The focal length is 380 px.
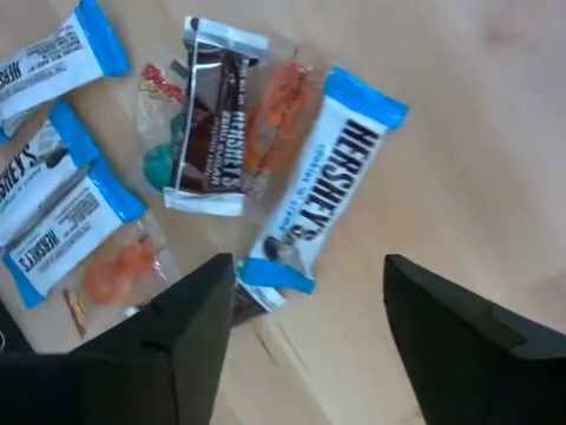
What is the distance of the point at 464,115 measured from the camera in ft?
0.471

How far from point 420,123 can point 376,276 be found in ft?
0.213

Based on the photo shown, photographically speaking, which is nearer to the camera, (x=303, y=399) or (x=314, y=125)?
(x=314, y=125)

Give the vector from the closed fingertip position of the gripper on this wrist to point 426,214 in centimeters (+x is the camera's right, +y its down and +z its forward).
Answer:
(4.7, -1.7, 4.5)

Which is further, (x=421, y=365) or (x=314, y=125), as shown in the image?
(x=314, y=125)

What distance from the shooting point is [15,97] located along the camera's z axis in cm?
17.5

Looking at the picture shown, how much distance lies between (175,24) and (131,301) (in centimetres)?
13.6

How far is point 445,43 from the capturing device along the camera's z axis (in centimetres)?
14.0

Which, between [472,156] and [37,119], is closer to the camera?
[472,156]

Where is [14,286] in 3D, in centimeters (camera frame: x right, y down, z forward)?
(-15.4, 4.2, 21.9)

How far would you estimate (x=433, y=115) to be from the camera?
0.146 metres

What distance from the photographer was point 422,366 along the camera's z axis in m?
0.085

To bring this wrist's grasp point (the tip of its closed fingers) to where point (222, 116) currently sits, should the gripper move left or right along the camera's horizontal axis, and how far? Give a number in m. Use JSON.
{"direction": "left", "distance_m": 0.033}

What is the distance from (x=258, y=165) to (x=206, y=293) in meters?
0.089

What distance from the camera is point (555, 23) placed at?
13.1 cm

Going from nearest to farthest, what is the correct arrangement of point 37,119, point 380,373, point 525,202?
point 525,202, point 380,373, point 37,119

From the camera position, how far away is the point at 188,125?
14.7cm

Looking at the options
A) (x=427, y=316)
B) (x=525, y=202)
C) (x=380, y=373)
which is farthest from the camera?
(x=380, y=373)

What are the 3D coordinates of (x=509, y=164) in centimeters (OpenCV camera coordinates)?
(8.5, -1.8, 14.3)

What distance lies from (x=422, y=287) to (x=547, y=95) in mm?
100

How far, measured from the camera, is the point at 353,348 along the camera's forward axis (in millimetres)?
173

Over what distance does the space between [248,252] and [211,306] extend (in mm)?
97

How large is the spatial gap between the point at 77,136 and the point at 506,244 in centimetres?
19.3

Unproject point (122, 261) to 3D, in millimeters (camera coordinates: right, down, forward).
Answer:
(-81, 24, 192)

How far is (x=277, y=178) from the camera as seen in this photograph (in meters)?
0.167

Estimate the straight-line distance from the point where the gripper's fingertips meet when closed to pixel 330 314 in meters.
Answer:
0.070

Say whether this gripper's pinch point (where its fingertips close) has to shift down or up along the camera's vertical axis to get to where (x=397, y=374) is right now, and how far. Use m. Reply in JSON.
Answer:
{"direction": "down", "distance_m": 0.054}
